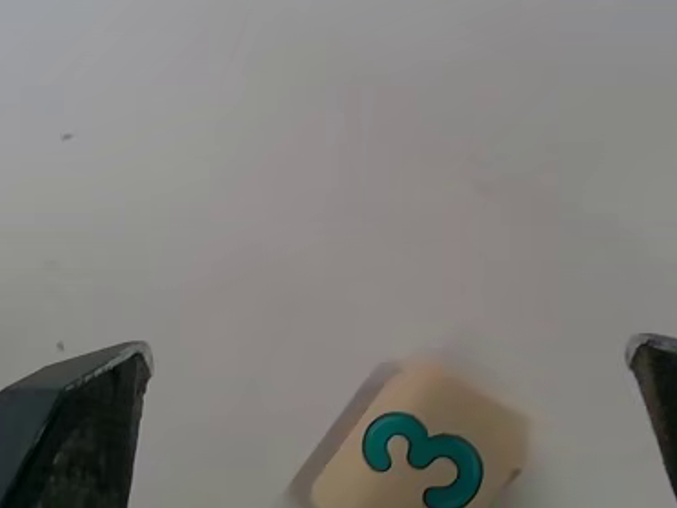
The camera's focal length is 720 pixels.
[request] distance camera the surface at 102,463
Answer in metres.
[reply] About 0.081 metres from the camera.
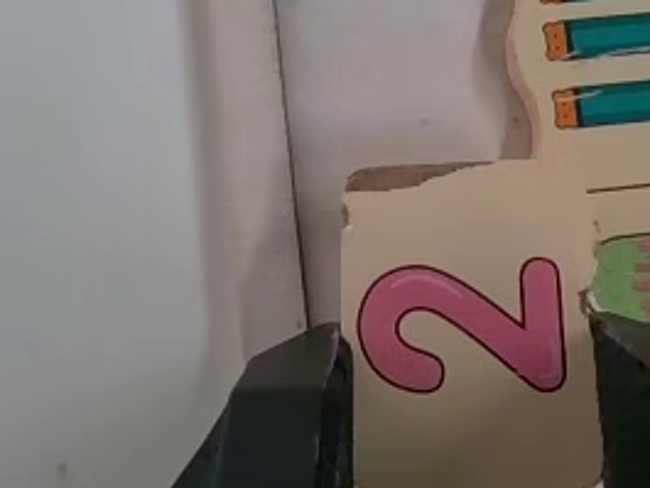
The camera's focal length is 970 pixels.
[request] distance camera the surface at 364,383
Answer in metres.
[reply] About 0.096 metres from the camera.
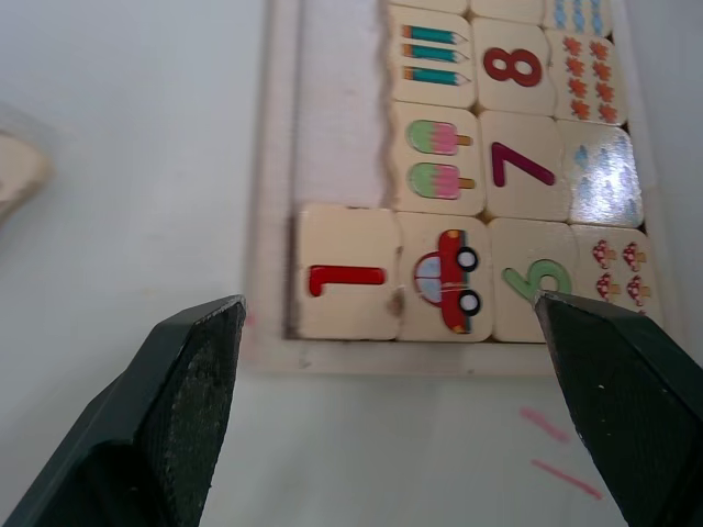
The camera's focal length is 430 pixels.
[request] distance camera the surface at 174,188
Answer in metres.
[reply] About 0.116 metres from the camera.
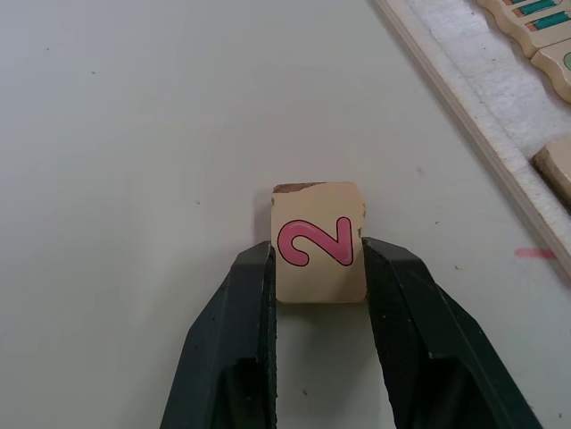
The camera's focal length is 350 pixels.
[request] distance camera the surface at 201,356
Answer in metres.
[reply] About 0.061 metres from the camera.
